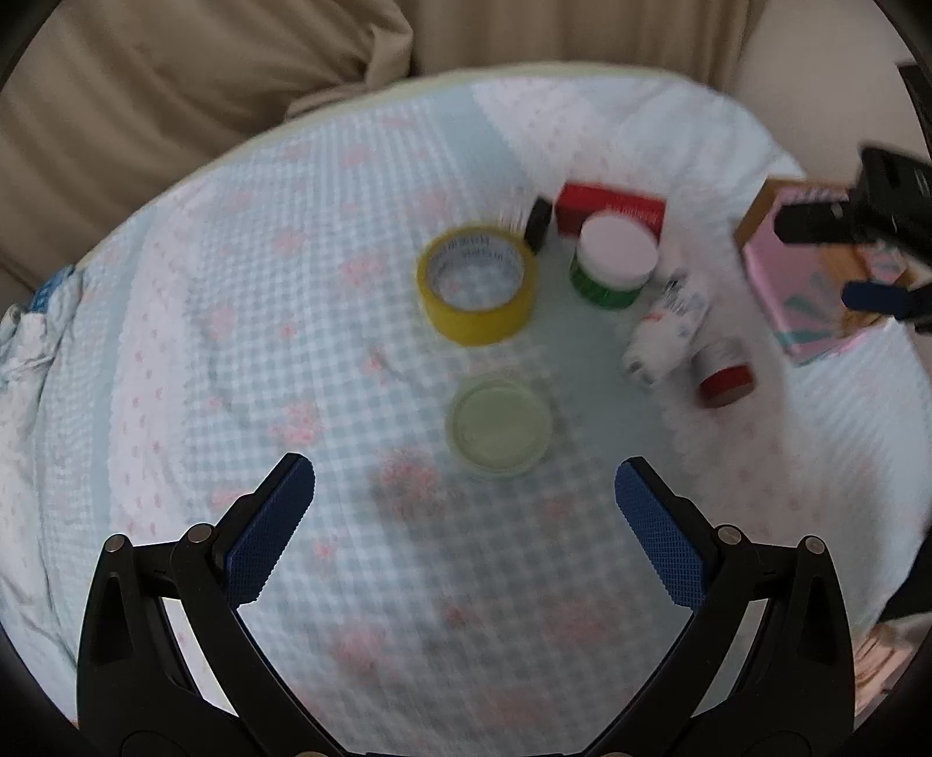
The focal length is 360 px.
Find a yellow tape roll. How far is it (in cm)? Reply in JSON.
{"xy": [467, 246], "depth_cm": 30.0}
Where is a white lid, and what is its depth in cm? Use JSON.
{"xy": [616, 253], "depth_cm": 25.8}
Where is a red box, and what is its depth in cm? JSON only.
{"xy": [577, 201], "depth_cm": 29.5}
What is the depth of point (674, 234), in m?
0.313
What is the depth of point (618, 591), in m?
0.190
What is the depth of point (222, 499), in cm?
22.6
